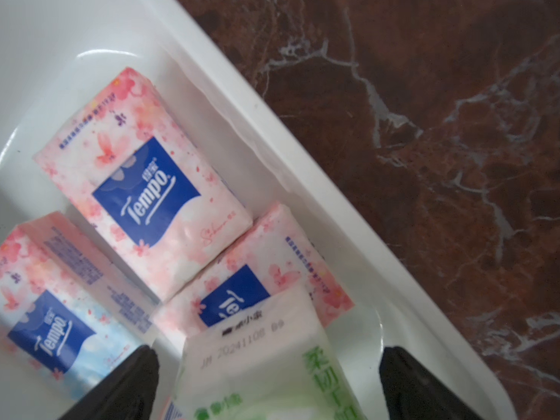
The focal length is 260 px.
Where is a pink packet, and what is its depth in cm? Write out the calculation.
Position in the image: (121, 160)
Edge pixels: (96, 229), (192, 143)
Span in the image = √((192 − 96)² + (229 − 143)²) = 129 px
True span ≈ 5.0 cm
Depth = focal length × true span / span in the image = 260 × 5.0 / 129 = 10.1 cm
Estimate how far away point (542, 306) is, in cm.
14.1
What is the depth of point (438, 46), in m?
0.118
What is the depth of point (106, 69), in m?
0.118
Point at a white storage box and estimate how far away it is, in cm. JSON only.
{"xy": [20, 48], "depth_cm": 12.0}
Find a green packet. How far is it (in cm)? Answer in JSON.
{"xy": [260, 380], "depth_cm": 7.8}
